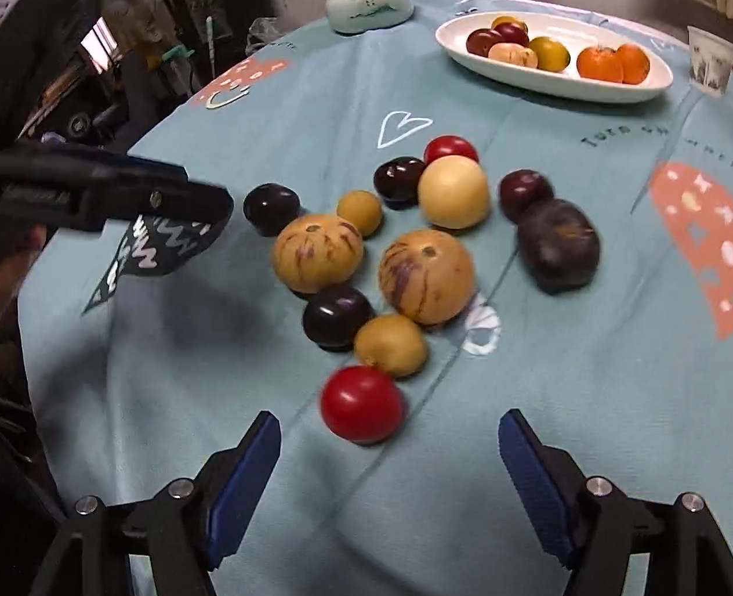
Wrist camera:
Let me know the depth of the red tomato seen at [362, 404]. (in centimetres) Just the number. 12.3
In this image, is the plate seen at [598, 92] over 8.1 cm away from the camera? yes
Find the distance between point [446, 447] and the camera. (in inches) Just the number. 5.1
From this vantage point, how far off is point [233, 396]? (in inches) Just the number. 6.3
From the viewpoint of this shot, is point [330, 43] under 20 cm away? no
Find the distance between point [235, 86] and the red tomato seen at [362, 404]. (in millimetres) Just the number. 459
